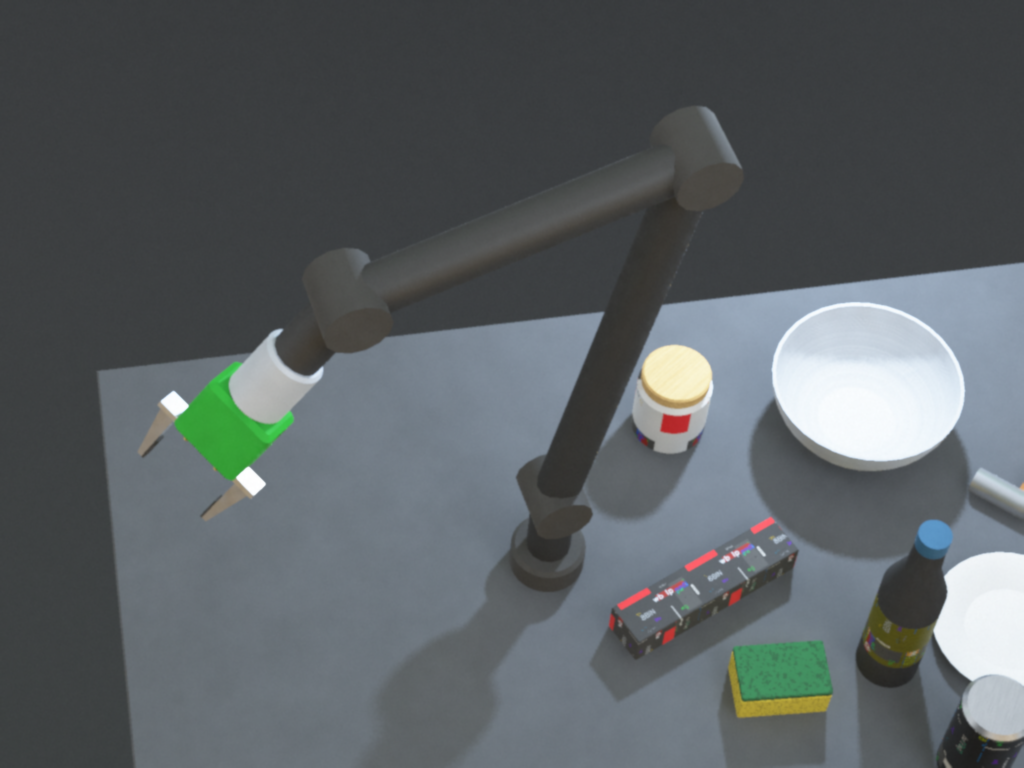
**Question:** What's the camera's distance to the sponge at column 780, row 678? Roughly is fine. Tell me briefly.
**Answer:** Somewhere near 2.1 metres.

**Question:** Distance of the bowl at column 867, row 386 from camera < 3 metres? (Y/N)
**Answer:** Y

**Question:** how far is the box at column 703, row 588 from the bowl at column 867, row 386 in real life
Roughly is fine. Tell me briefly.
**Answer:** Best guess: 0.3 metres.

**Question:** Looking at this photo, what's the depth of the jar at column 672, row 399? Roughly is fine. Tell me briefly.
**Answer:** I'd estimate 2.2 metres.

